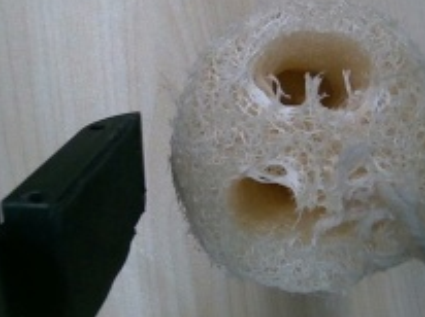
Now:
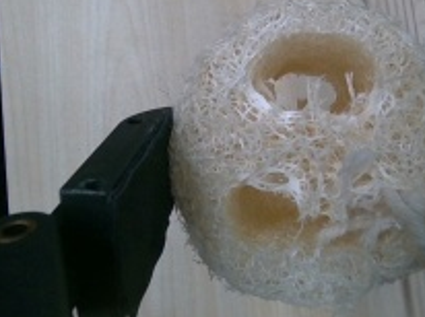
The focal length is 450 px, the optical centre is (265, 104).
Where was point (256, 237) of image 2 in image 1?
moved
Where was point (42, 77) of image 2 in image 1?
[31, 9]
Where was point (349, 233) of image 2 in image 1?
moved
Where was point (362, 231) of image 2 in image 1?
moved
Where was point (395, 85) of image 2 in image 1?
moved
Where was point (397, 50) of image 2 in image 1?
moved
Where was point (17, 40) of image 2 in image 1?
out of view
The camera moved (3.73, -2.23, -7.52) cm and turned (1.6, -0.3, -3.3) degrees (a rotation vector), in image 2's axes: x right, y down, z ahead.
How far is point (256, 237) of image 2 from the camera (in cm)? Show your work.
Same point in image 1: it moved, so can't triangulate
Depth by eye ≈ 8.0 cm
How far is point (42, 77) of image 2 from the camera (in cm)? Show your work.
Same point in image 1: (31, 9)
Lens distortion: small
With the camera's turn undone = (31, 9) rotated by (-1.6, 0.3, 3.3) degrees = (41, 9)
Disparity in y = 9 - 77 = -68 px
Pixels from centre = 9 - 104 = -95 px
Depth = (focal length * move down - pixels from centre * move ahead) / disparity = (450 * (-2.23) - (-95) * (-7.52)) / (-68) = (-1003.5 - 714.4) / (-68) = -1717.9 / (-68) = 25.3 cm
